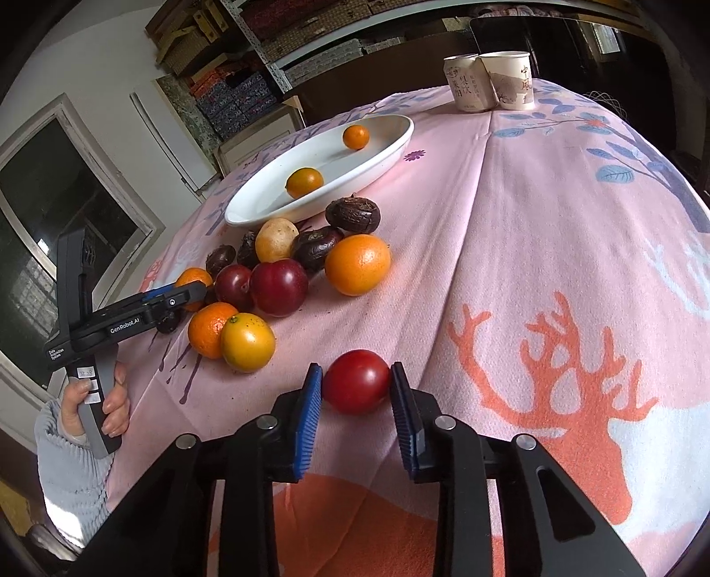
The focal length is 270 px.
From where the picture was taken, pixel column 371, row 354 is about 4.6 inches away.
Between pixel column 257, row 319 and pixel column 341, row 179, the lens is nearest to pixel column 257, row 319.
The camera is separated from pixel column 272, row 335 by 6.5 inches.
The camera is separated from pixel column 435, row 183 by 8.5 inches.
Pixel column 234, row 335 has a depth from the camera of 5.9 inches.
